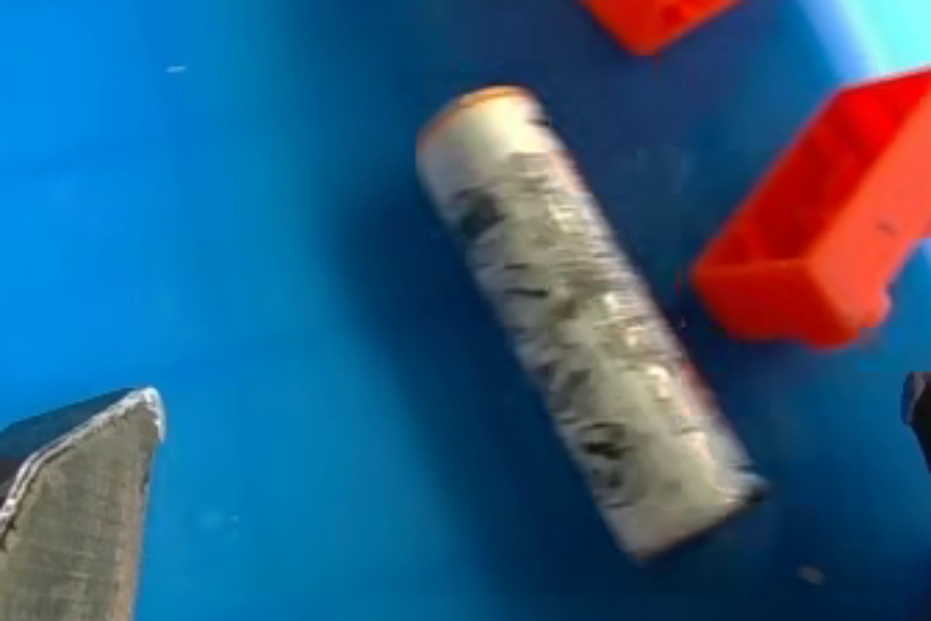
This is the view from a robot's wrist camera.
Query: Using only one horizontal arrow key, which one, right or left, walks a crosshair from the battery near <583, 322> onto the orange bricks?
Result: Right.
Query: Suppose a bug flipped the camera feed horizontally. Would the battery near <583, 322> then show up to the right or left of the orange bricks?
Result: Right.
